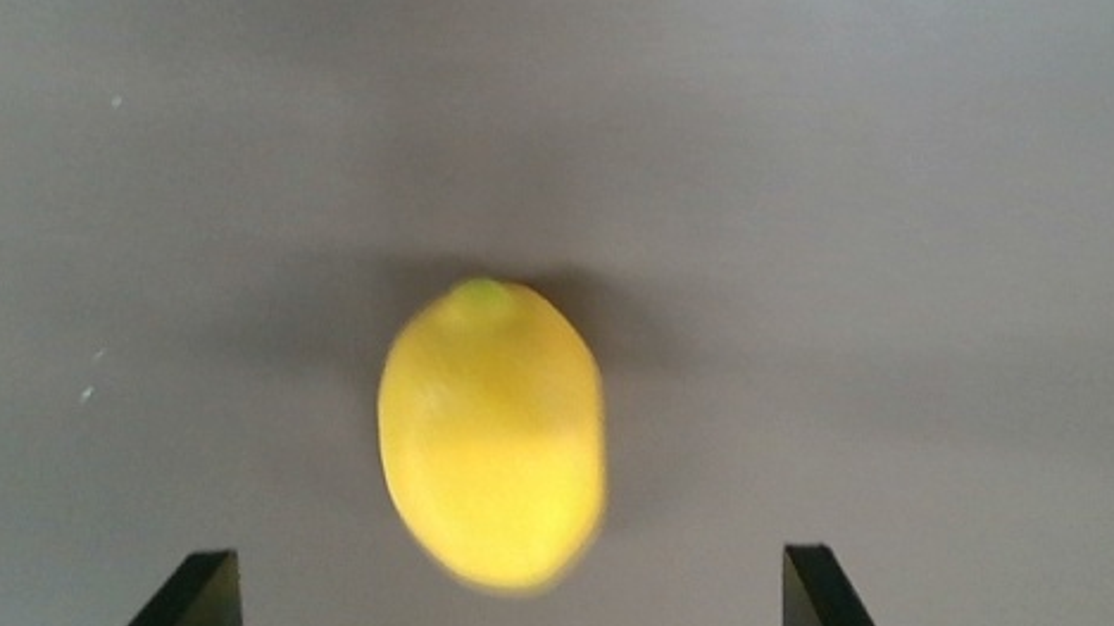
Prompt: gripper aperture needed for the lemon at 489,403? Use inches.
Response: 2.3 inches

